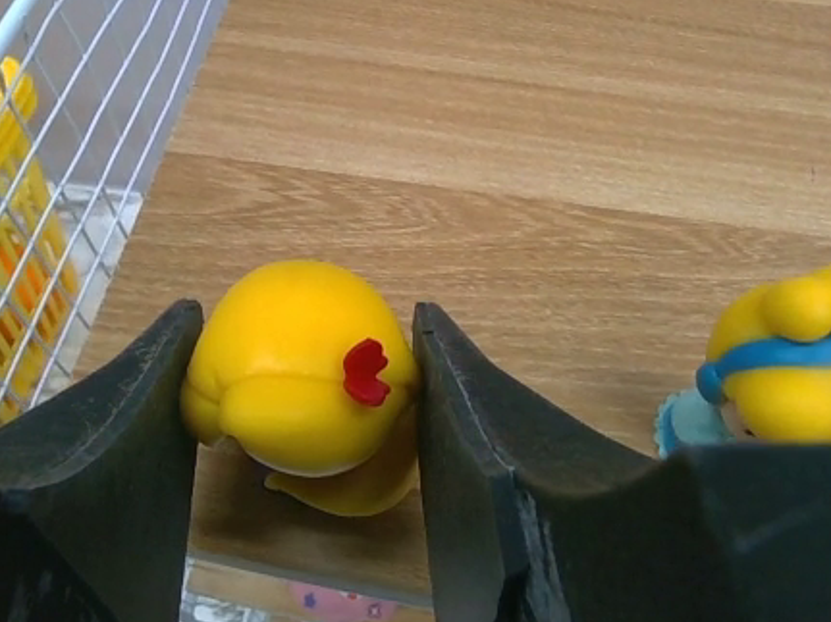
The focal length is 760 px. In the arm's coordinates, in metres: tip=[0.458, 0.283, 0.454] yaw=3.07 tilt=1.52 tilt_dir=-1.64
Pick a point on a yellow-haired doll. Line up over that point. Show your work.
Yellow-haired doll: pixel (801, 368)
Where the gripper would land: (309, 319)
Offset right in the picture ≈ 0.076 m
Offset up in the picture ≈ -0.025 m
Picture right, in the arm's axes = (cos(yaw), sin(yaw)) = (cos(3.07), sin(3.07)) = (-0.997, 0.072)
Picture up, in the arm's axes = (-sin(yaw), cos(yaw)) = (-0.072, -0.997)
Move = offset right × picture right + offset up × picture up = 0.076 × (-0.997, 0.072) + (-0.025) × (-0.072, -0.997) = (-0.074, 0.030) m
New position = tip + move = (0.458, 0.283) + (-0.074, 0.030) = (0.384, 0.313) m
Distance to move = √((-0.074)² + 0.030²) = 0.080 m
Lined up before moving (within 0.02 m)? 0.080 ≥ 0.02, so no
